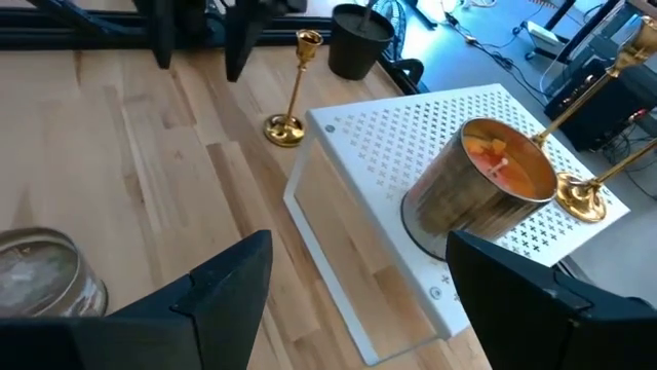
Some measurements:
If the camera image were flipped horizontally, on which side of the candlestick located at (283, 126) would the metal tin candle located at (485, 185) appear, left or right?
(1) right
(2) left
2

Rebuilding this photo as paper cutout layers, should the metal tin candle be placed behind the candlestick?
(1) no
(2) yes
1

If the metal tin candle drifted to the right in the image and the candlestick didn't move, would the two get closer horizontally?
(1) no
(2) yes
1

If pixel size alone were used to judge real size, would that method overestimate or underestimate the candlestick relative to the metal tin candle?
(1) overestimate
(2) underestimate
2

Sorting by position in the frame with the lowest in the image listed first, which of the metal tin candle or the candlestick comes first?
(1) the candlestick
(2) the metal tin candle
2

